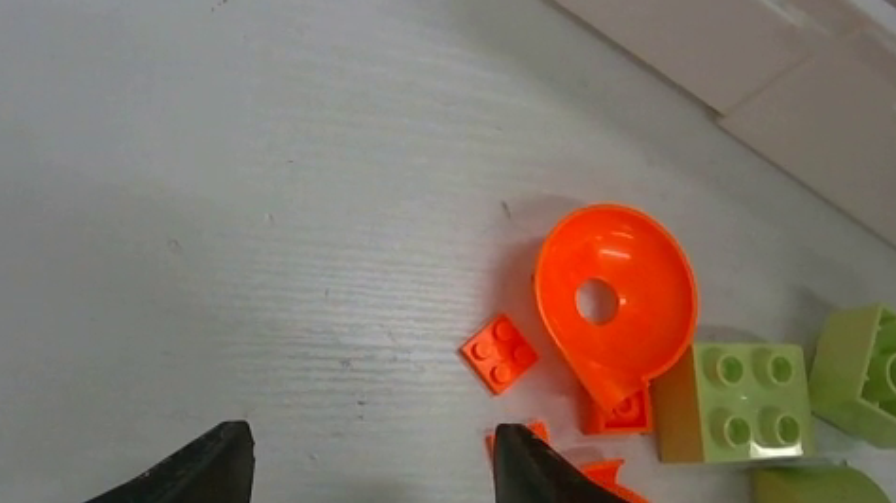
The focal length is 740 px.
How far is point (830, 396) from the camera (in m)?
0.208
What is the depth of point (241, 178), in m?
0.185
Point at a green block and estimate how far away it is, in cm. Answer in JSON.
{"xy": [883, 375], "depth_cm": 20.6}
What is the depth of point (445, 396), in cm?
19.1
